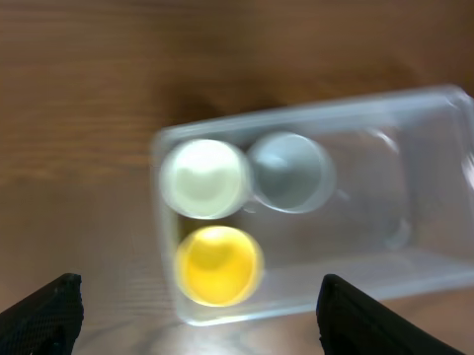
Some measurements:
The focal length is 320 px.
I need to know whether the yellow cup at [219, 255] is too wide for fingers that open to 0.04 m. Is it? Yep
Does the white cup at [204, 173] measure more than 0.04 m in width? Yep
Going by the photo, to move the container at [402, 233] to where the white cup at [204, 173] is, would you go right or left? left
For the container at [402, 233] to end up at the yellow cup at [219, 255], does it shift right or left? left
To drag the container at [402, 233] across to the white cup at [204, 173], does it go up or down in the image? up
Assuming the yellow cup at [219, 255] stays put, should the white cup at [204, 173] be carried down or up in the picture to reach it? down
